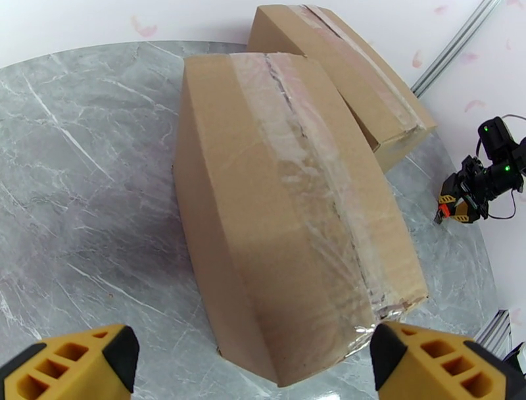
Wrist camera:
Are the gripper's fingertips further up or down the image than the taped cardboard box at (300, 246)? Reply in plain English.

The gripper's fingertips are further down in the image.

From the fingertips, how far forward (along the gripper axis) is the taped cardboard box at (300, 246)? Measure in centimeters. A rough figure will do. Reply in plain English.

Measured along the approach axis, the fingertips are short of the taped cardboard box at (300, 246) by 6 centimeters.

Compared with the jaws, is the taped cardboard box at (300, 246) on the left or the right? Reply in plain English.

To line up with the taped cardboard box at (300, 246), the gripper must shift right.

